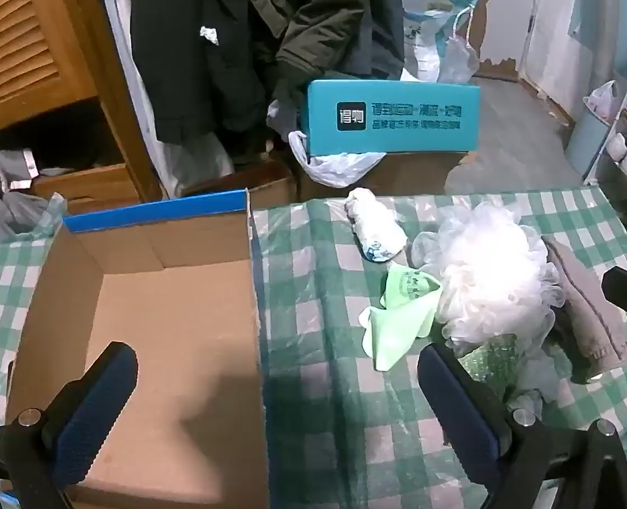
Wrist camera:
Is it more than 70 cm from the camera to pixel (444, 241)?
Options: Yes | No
No
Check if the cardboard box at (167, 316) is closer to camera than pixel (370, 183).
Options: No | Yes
Yes
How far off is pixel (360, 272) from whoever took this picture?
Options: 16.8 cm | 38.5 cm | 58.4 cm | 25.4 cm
38.5 cm
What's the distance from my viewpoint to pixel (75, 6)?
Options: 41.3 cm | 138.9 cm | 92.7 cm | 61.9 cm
41.3 cm
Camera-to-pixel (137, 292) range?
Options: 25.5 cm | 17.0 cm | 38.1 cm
38.1 cm
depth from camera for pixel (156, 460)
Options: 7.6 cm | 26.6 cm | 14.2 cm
26.6 cm
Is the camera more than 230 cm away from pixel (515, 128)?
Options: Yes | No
No
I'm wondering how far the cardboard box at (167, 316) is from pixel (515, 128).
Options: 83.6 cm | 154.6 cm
154.6 cm
